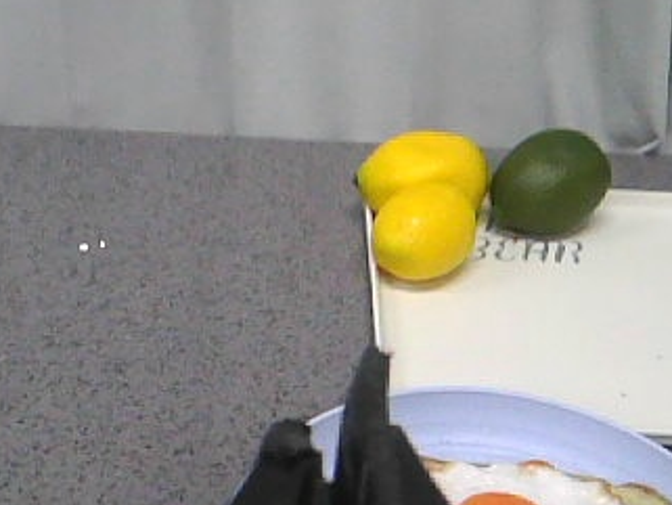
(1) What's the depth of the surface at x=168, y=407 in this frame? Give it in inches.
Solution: Looking through the camera, the surface at x=168, y=407 is about 20.3 in away.
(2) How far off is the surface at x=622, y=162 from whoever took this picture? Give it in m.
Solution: The camera is separated from the surface at x=622, y=162 by 0.809 m.
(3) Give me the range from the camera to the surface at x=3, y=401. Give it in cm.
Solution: The surface at x=3, y=401 lies at roughly 51.4 cm from the camera.
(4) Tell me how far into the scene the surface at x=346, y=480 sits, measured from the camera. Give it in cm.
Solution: Relative to the camera, the surface at x=346, y=480 sits at a depth of 11.8 cm.
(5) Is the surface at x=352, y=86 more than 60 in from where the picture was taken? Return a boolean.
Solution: False
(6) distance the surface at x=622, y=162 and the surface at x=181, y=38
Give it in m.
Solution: The actual distance between the surface at x=622, y=162 and the surface at x=181, y=38 is close to 0.355 m.
